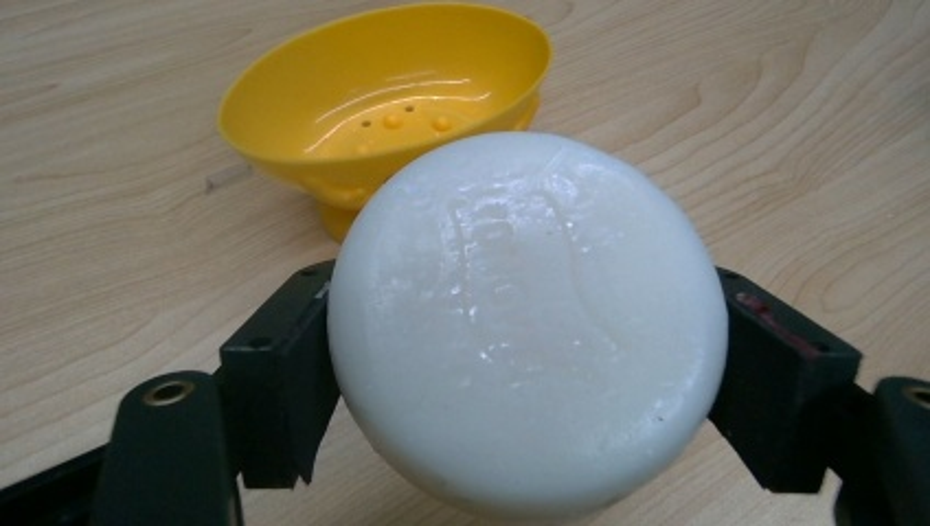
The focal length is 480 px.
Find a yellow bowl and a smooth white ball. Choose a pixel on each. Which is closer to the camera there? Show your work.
Yellow bowl: pixel (409, 77), depth ≈ 20.5 cm
Smooth white ball: pixel (527, 312), depth ≈ 6.4 cm
Comparison: 6.4 < 20.5
Answer: smooth white ball
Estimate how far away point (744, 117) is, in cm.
25.5
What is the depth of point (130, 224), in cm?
19.8
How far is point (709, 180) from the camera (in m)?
0.230
